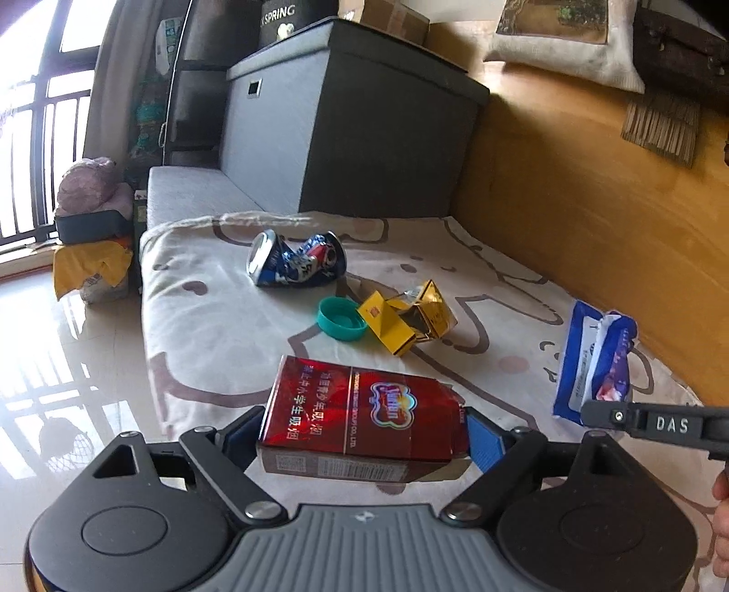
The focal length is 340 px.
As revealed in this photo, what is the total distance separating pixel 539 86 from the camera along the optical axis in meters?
0.45

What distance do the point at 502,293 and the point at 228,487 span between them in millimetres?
490

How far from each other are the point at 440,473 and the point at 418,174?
579 mm

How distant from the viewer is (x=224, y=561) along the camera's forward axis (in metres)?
0.04

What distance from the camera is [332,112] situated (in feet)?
1.40

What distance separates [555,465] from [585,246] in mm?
540

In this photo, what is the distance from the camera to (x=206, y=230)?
408mm

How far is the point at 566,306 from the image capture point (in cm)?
48.2

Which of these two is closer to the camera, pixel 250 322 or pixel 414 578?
pixel 414 578

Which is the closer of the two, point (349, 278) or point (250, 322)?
point (250, 322)

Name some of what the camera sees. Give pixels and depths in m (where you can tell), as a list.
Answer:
- red cigarette pack (364, 410): 0.123 m
- dark container (291, 22)

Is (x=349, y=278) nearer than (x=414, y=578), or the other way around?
(x=414, y=578)

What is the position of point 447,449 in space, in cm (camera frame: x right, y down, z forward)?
(3.1, 4.3, 11.6)

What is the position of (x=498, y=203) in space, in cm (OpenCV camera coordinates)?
(26.5, -25.4, 59.8)

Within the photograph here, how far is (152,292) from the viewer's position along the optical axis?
0.29 metres

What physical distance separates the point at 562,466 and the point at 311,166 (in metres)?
0.50

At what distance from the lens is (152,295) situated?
0.29 metres

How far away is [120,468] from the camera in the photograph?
0.07 m
